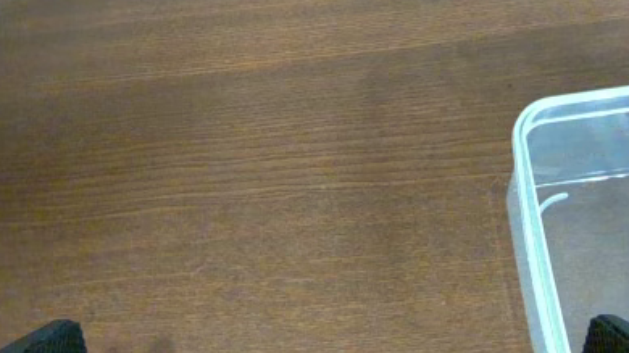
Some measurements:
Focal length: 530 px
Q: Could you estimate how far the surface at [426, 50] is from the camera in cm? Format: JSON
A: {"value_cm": 37.2}
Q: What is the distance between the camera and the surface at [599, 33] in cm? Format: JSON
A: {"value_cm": 35.1}
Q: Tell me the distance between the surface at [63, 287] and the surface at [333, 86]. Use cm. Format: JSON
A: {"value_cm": 23.0}
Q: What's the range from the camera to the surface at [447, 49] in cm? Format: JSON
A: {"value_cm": 36.9}
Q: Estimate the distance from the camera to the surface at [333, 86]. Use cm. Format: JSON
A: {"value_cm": 37.6}
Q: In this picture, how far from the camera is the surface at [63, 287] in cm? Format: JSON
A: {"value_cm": 36.0}
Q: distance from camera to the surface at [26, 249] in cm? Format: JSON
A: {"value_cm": 37.6}
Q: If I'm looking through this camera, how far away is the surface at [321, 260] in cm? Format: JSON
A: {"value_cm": 33.3}
